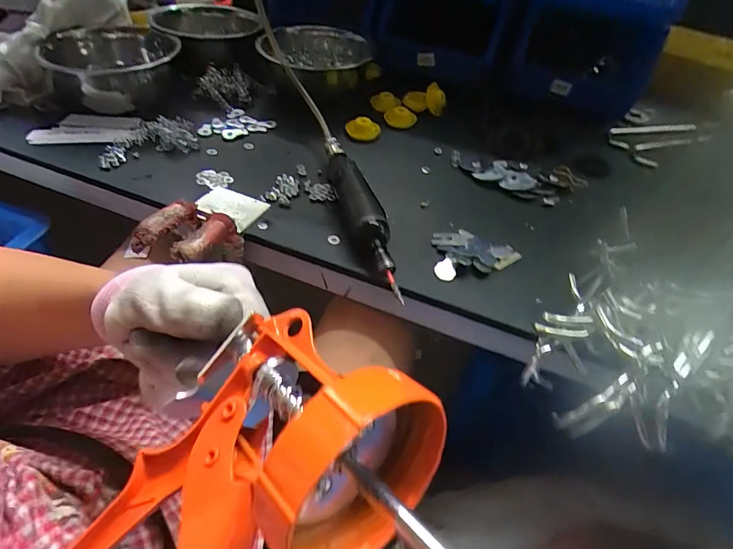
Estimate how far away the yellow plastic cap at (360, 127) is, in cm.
60.9
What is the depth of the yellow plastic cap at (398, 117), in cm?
61.6
